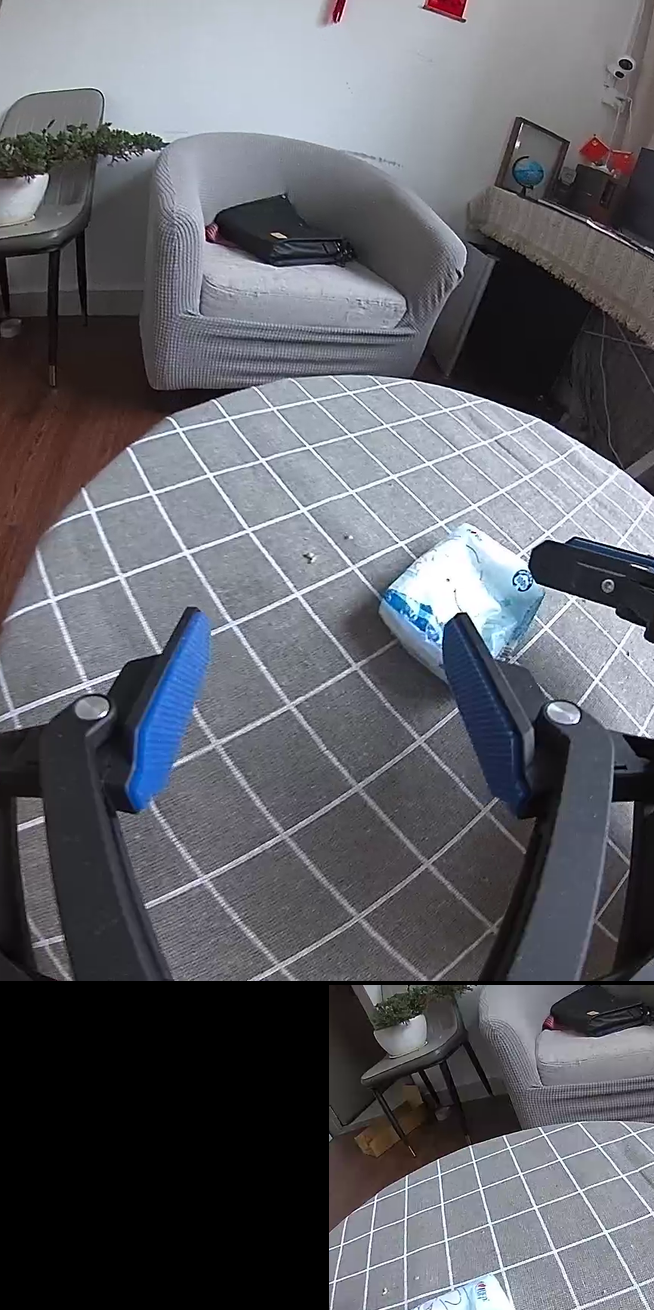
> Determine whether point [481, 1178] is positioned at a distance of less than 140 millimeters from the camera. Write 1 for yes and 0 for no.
0
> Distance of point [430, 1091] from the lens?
That's 1738 millimeters.
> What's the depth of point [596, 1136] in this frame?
About 265 millimeters.
